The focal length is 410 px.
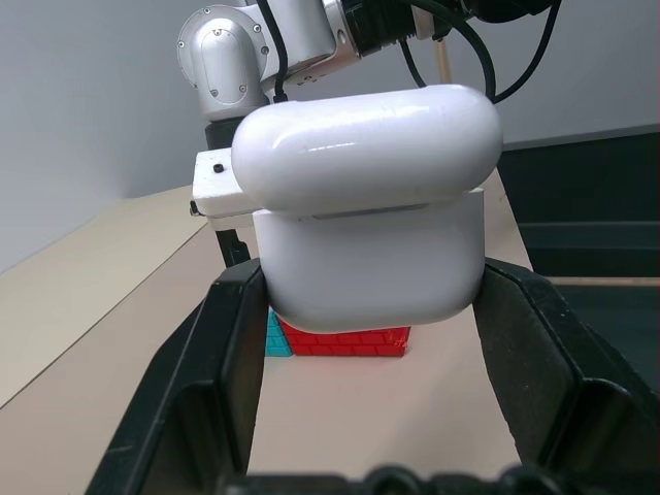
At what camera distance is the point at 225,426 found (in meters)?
0.063

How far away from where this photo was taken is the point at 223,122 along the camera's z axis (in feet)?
0.852

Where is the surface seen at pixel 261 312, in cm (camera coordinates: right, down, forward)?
(-1.5, 1.4, 8.9)

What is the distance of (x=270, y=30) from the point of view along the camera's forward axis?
251mm

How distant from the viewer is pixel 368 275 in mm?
86

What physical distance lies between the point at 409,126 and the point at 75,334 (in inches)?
16.25

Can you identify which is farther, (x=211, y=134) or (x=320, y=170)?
(x=211, y=134)

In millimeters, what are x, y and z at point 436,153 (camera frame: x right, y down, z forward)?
(18, -16, 68)

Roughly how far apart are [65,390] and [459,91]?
1.129 feet

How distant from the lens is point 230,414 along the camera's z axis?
0.063 metres

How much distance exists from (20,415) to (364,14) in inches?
14.46

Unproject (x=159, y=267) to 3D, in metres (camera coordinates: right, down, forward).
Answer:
(-0.201, 0.021, 0.477)

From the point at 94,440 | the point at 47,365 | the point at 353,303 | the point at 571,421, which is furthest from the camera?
the point at 47,365

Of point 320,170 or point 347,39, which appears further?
point 347,39

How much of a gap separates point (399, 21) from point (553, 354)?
27.0cm

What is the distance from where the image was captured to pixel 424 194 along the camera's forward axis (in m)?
0.072

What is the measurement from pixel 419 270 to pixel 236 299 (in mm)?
37

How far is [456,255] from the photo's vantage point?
8.3cm

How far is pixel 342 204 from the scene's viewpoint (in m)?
0.074

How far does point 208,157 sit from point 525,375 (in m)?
0.200

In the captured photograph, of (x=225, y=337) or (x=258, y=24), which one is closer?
(x=225, y=337)

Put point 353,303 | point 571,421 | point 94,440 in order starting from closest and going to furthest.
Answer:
point 571,421, point 353,303, point 94,440

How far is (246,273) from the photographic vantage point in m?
0.087
